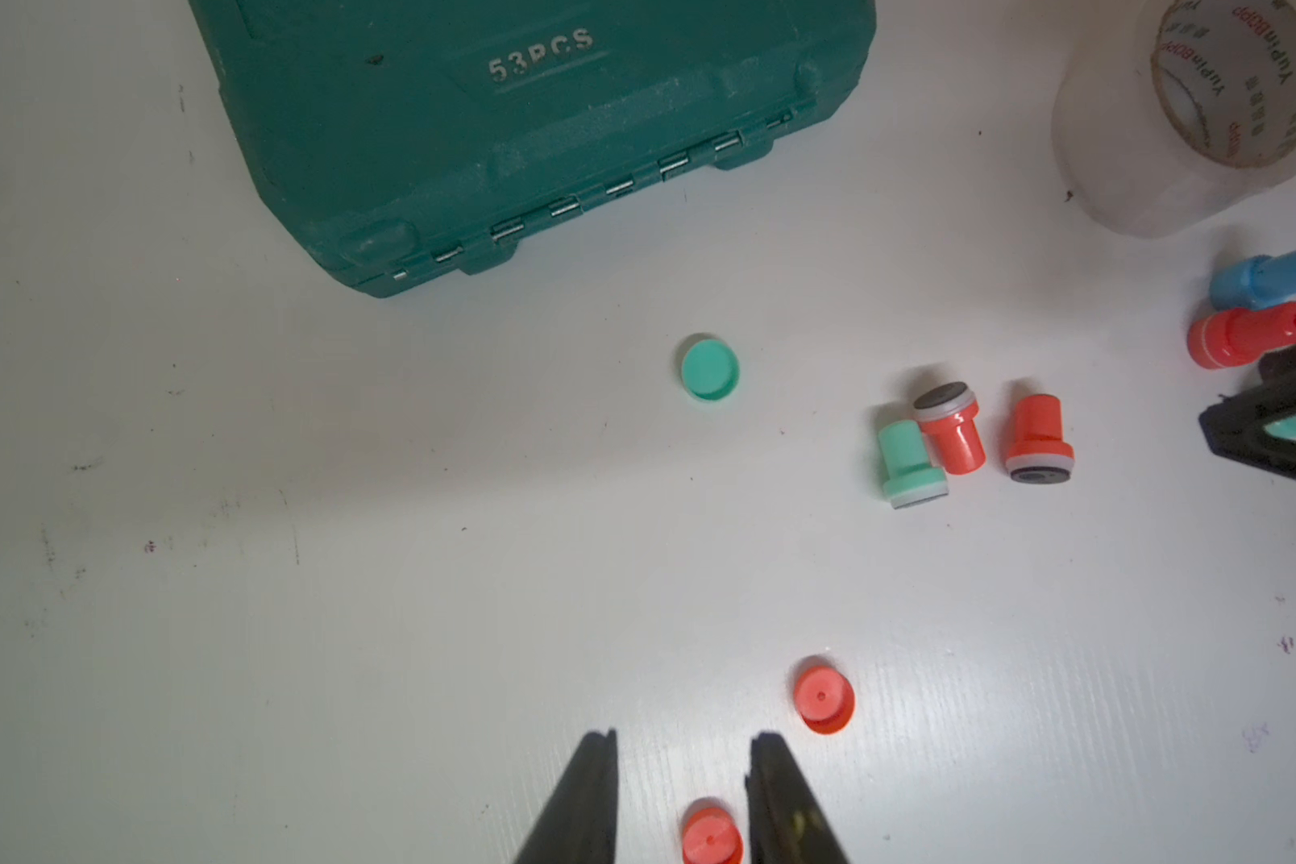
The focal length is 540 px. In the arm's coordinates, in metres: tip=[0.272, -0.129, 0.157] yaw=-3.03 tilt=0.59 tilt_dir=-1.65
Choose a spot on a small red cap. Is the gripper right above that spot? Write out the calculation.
Small red cap: pixel (711, 837)
Spot straight below the gripper: (644, 615)
Gap right in the image ≈ 0.029 m
Gap up in the image ≈ -0.090 m
Image right, in the arm's axes = (cos(yaw), sin(yaw)) = (cos(-3.03), sin(-3.03)) = (-0.994, -0.111)
Image up, in the arm's axes = (-sin(yaw), cos(yaw)) = (0.111, -0.994)
Move = gap right · image right + gap up · image up = 0.029 · (-0.994, -0.111) + (-0.090) · (0.111, -0.994) = (-0.039, 0.086) m
New position = tip + move = (0.272, -0.129) + (-0.039, 0.086) = (0.233, -0.043) m
Distance to move = √((-0.039)² + 0.086²) = 0.094 m
Lined up (within 0.02 m)? 0.094 ≥ 0.02, so no
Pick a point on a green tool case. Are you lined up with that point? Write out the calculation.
Green tool case: pixel (447, 109)
Spot straight below the gripper: (644, 615)
Gap right in the image ≈ -0.073 m
Gap up in the image ≈ 0.177 m
Image right, in the arm's axes = (cos(yaw), sin(yaw)) = (cos(-3.03), sin(-3.03)) = (-0.994, -0.111)
Image up, in the arm's axes = (-sin(yaw), cos(yaw)) = (0.111, -0.994)
Move = gap right · image right + gap up · image up = -0.073 · (-0.994, -0.111) + 0.177 · (0.111, -0.994) = (0.092, -0.168) m
New position = tip + move = (0.272, -0.129) + (0.092, -0.168) = (0.364, -0.297) m
Distance to move = √(0.092² + (-0.168)²) = 0.192 m
Lined up (within 0.02 m)? 0.192 ≥ 0.02, so no
